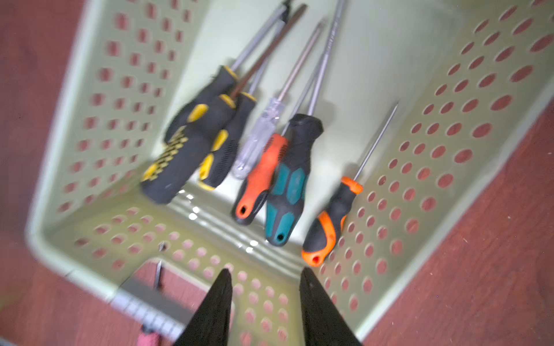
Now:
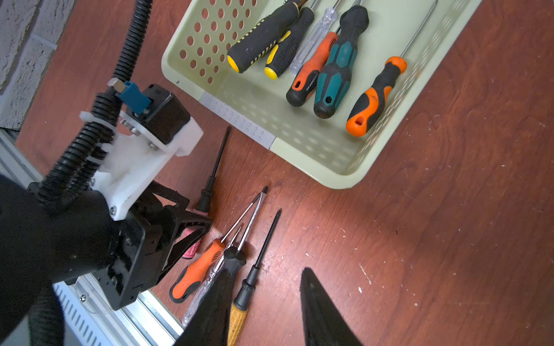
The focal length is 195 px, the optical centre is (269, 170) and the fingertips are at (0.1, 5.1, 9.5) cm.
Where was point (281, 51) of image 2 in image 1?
[217, 163]
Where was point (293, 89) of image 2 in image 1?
[237, 215]
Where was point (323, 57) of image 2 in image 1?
[271, 171]
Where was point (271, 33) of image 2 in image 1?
[200, 154]
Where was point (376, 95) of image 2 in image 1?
[333, 232]
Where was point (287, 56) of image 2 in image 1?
[225, 167]
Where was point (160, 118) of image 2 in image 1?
out of view
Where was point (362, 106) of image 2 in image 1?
[317, 243]
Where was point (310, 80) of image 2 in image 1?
[257, 203]
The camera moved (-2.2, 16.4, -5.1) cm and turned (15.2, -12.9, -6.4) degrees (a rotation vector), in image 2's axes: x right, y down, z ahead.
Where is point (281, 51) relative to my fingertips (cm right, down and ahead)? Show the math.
Match in image 1: (217, 163)
Lens distortion: small
With the camera's turn undone = (217, 163) rotated by (-15.2, 12.9, 6.4) degrees = (260, 212)
Parallax in y = 212 - 51 = 161 px
Pixels from centre = 212 - 170 = 42 px
Depth = (focal length * move down - pixels from centre * move ahead) / parallax = (195 * 16.4 - 42 * (-5.1)) / 161 = (3198 - (-214.2)) / 161 = 3412.2 / 161 = 21.2 cm
Right of the camera ≈ 1.3 cm
Down from the camera ≈ -12.2 cm
Offset = (right, down, depth) - fingertips = (1.3, -12.2, 21.2) - (0.1, 5.1, 9.5) = (1.2, -17.3, 11.7) cm
Would the fingertips close on that exact spot? no
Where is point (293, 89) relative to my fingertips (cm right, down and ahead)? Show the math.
Match in image 1: (237, 215)
Lens distortion: small
With the camera's turn undone = (237, 215) rotated by (-15.2, 12.9, 6.4) degrees = (272, 272)
Parallax in y = 272 - 89 = 183 px
Pixels from centre = 272 - 170 = 102 px
Depth = (focal length * move down - pixels from centre * move ahead) / parallax = (195 * 16.4 - 102 * (-5.1)) / 183 = (3198 - (-520.2)) / 183 = 3718.2 / 183 = 20.3 cm
Right of the camera ≈ 2.5 cm
Down from the camera ≈ -7.9 cm
Offset = (right, down, depth) - fingertips = (2.5, -7.9, 20.3) - (0.1, 5.1, 9.5) = (2.4, -13.0, 10.8) cm
Would the fingertips close on that exact spot? no
